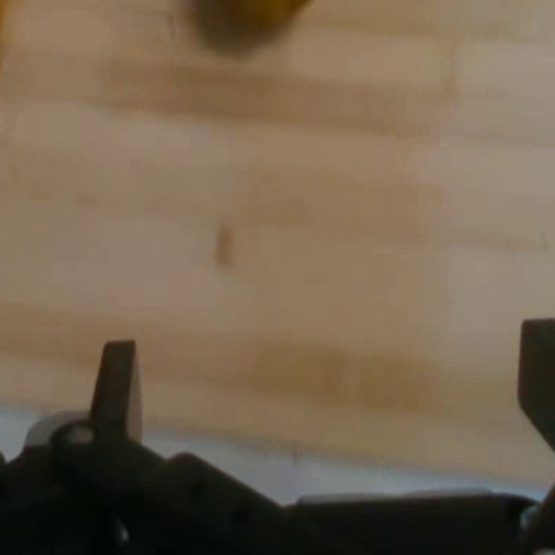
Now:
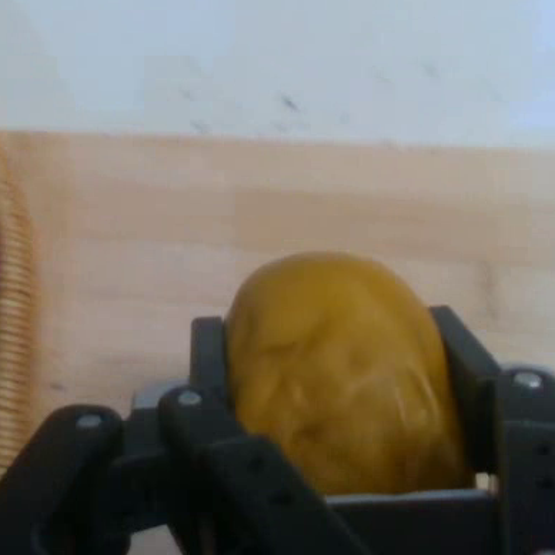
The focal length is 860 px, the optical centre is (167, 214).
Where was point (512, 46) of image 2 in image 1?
out of view
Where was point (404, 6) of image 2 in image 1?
out of view
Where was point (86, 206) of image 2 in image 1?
out of view
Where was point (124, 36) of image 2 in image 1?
out of view
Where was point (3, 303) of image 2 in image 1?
out of view
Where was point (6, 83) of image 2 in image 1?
out of view
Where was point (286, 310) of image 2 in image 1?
out of view
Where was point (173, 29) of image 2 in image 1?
out of view
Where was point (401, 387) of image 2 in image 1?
out of view
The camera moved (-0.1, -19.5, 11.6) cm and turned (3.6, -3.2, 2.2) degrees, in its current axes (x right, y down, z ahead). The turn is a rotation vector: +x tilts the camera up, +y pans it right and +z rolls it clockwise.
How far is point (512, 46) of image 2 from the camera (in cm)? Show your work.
Same point in image 1: out of view, so can't triangulate
Estimated depth ≈ 36.1 cm
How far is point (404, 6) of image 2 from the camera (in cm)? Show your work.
Same point in image 1: out of view, so can't triangulate
Estimated depth ≈ 37.6 cm
